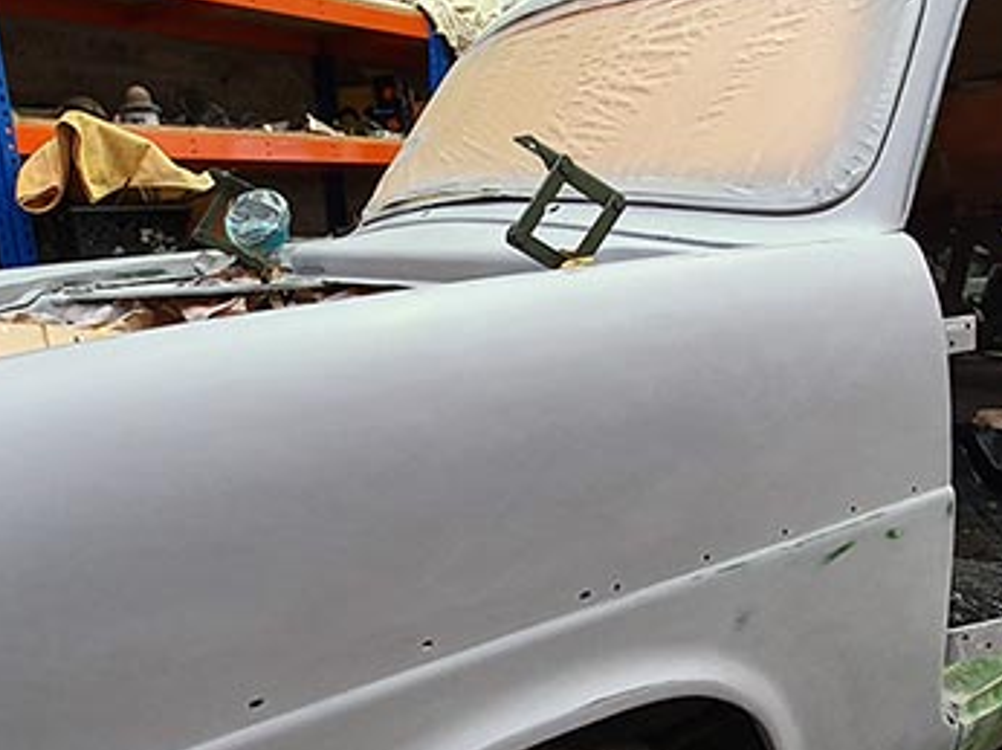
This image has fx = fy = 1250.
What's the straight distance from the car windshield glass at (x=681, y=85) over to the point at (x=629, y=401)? 0.84 meters
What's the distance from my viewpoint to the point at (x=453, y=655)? 1.32 meters
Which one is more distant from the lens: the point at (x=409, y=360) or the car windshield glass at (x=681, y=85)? the car windshield glass at (x=681, y=85)
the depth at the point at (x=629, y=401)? 1.40 meters
